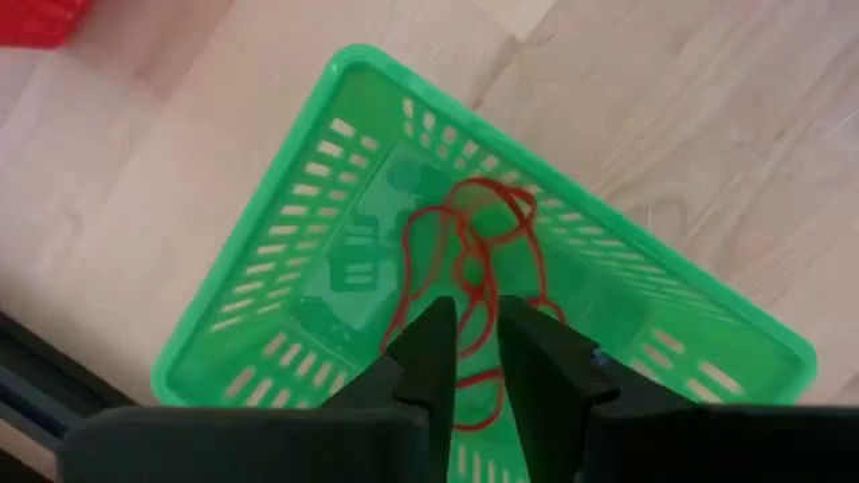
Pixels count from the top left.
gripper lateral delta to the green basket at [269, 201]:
Left by 52 mm
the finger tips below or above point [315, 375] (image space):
Above
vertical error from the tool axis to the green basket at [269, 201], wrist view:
Up by 28 mm
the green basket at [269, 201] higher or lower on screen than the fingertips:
Higher
